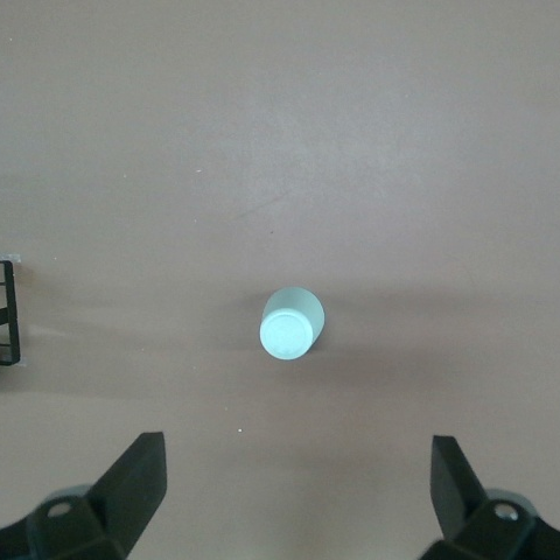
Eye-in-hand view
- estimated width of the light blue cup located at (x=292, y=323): 6 centimetres
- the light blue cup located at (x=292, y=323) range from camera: 47 centimetres
